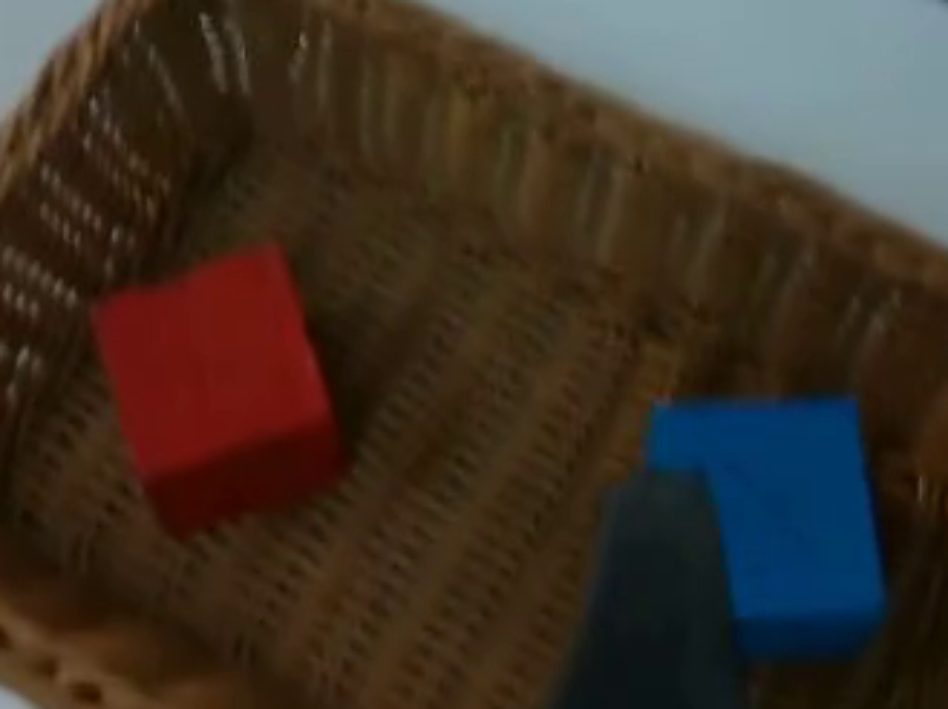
- Could you tell me the width of the red block at (206,353)?
- 1.8 in
- Can you tell me which is farther away, the red block at (206,353) or the basket at (525,260)?
- The basket
- Tell me the distance between the camera and the blue cube at (782,462).
- 15.8 in
